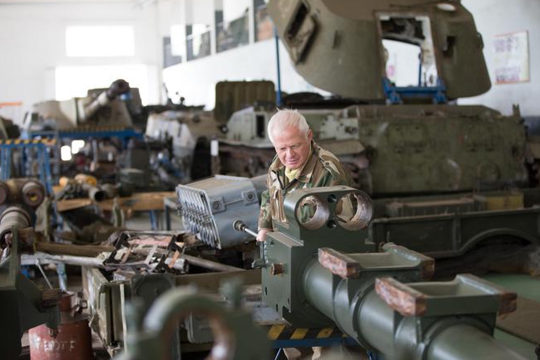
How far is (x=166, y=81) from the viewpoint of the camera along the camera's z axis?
103 feet

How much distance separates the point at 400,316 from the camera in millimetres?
1784

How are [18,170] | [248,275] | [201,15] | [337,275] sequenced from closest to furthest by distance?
[337,275] → [248,275] → [18,170] → [201,15]

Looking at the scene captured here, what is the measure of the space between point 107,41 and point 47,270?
80.5ft

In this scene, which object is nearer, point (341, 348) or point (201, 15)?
point (341, 348)

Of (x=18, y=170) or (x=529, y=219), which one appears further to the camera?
(x=18, y=170)

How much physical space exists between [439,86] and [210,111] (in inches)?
193

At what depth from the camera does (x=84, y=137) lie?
13.6 meters

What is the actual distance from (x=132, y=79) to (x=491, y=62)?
2200cm

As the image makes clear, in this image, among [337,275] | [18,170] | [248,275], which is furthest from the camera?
[18,170]

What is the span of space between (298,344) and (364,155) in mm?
4252

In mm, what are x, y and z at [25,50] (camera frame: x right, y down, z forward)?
(-9657, -5095, 29939)

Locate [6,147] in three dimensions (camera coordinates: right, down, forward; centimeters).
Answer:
(-295, -36, 850)

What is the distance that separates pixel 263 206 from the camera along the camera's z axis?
3.74 m

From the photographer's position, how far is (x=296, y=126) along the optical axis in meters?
3.34

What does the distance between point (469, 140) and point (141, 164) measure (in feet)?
18.6

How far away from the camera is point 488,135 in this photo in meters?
7.58

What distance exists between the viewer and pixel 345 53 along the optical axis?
27.1 ft

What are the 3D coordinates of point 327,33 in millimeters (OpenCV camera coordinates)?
(632, -1600, 8293)

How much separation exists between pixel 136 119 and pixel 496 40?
7.20m

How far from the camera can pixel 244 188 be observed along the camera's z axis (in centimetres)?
480

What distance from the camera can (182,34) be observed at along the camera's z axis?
96.1ft
